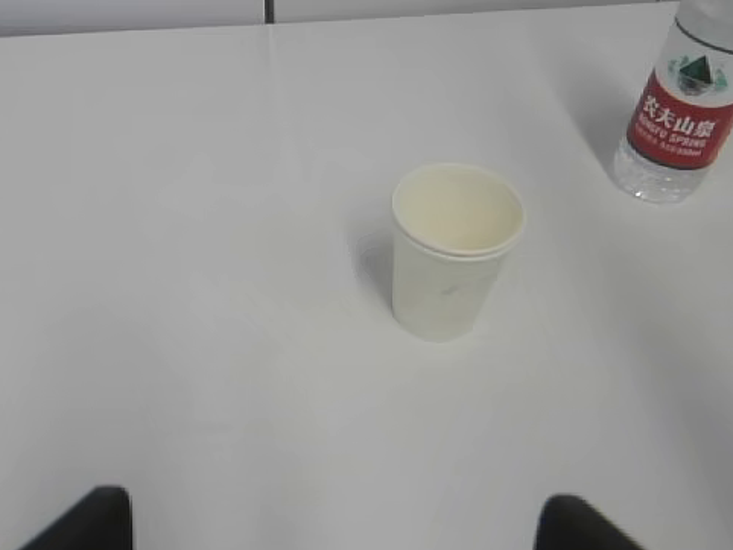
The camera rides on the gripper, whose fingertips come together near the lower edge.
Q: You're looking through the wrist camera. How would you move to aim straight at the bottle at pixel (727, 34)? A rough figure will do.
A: Right 0.22 m / up 0.08 m.
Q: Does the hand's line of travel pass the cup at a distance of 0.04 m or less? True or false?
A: False.
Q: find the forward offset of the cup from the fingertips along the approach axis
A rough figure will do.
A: 0.32 m.
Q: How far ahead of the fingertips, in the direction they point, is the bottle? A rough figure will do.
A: 0.36 m.
